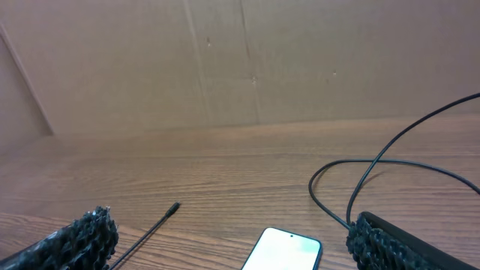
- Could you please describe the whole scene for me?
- A wooden surface stretches back to a plain, pale upright panel. On it are a black cable that curves in from the right, a thin dark cable or rod on the left, and a flat rounded device with a bright white face near the bottom. Dark, textured gripper fingertips show at the lower left and lower right corners.
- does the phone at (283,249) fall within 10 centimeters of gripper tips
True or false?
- false
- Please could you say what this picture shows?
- It shows a wooden surface with dark cable-like items and a bright-faced rectangular device on it, seen between two dark gripper fingertips.
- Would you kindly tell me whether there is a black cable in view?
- Yes, there is a black cable in view.
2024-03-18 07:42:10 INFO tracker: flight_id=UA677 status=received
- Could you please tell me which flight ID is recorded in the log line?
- The recorded flight ID is UA677.
